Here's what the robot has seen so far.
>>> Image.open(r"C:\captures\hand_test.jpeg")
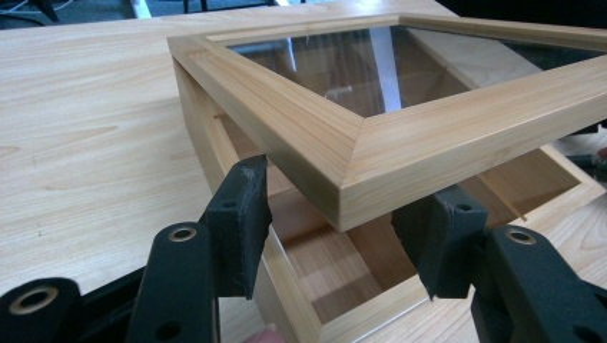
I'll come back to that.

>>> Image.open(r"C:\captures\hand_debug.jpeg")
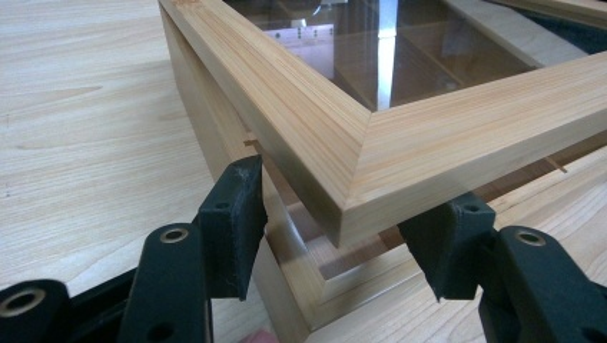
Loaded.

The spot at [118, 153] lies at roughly 22 centimeters from the camera.
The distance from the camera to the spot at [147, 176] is 21 centimeters.
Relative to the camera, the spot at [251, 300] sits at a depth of 17 centimeters.
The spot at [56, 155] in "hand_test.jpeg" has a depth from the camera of 25 centimeters.
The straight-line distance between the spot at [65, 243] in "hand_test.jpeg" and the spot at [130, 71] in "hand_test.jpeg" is 20 centimeters.
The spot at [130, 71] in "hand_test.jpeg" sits 33 centimeters from the camera.
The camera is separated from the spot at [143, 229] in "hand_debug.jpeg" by 19 centimeters.
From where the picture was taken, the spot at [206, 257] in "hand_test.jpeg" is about 6 centimeters away.
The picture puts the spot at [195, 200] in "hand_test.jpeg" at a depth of 24 centimeters.
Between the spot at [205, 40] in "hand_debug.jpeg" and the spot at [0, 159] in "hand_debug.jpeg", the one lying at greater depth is the spot at [0, 159] in "hand_debug.jpeg".
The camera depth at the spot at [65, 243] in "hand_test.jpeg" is 21 centimeters.
